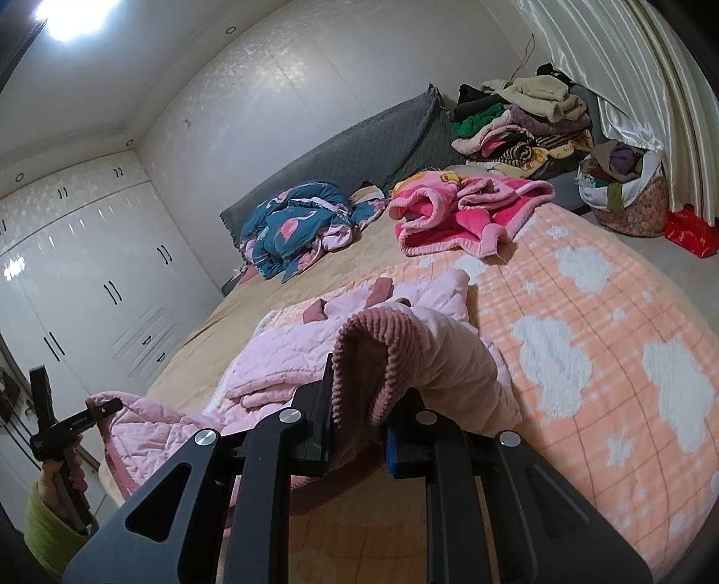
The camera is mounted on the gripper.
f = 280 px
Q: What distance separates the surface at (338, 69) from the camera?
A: approx. 171 cm
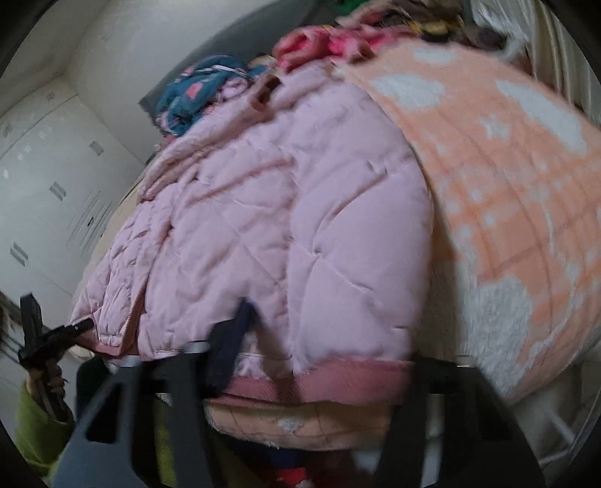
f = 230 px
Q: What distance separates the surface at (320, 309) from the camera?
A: approx. 10 cm
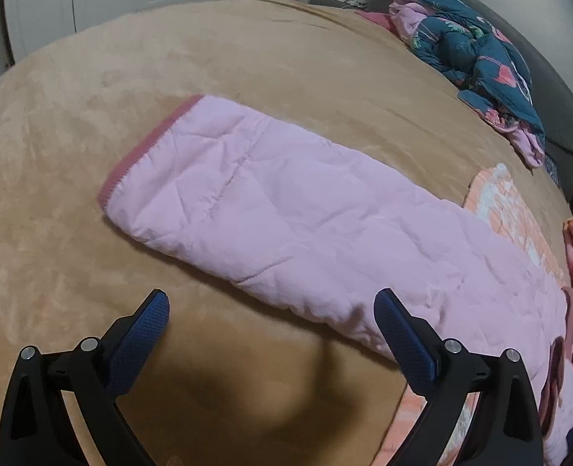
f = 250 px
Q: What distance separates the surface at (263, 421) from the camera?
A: approx. 12 cm
